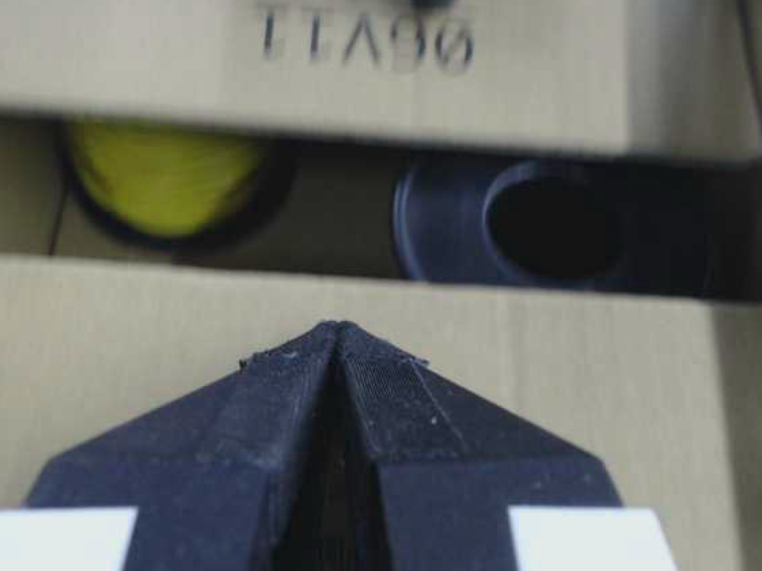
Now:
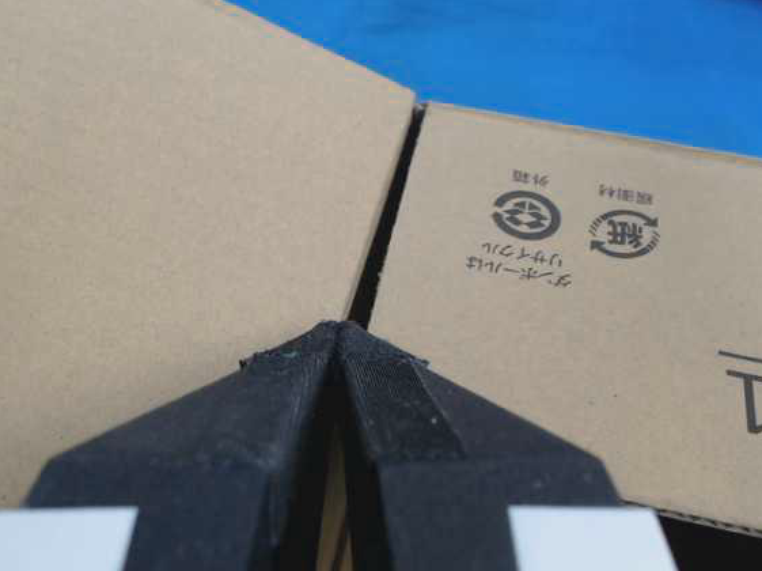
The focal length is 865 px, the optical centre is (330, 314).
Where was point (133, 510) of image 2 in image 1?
on the gripper
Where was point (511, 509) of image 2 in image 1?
on the gripper
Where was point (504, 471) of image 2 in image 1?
on the gripper
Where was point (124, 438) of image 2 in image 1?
on the gripper
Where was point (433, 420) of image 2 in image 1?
on the gripper
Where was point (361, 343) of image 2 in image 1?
on the gripper
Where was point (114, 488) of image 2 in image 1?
on the gripper
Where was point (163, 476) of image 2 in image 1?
on the gripper
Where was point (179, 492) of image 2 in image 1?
on the gripper
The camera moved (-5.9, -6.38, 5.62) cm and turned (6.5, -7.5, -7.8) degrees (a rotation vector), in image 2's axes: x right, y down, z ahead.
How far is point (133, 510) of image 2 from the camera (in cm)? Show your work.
Match in image 1: it moves with the camera, so can't triangulate
Depth by eye ≈ 7.2 cm
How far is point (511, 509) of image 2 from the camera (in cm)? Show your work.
Match in image 1: it moves with the camera, so can't triangulate
Depth by eye ≈ 7.2 cm
